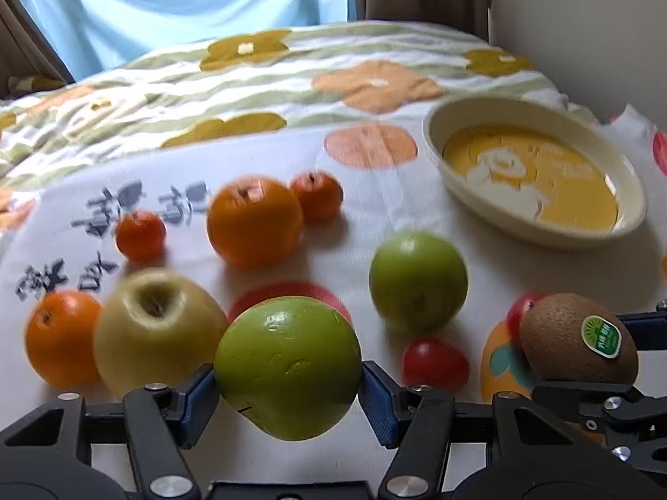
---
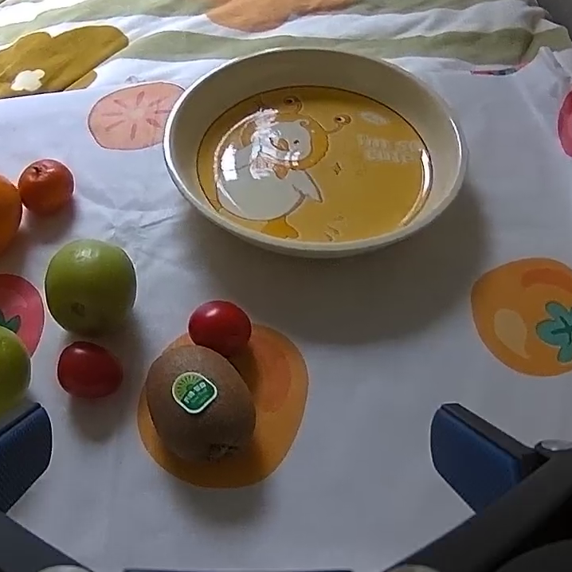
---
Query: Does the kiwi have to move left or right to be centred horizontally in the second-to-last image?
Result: Left
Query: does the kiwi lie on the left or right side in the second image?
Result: Left
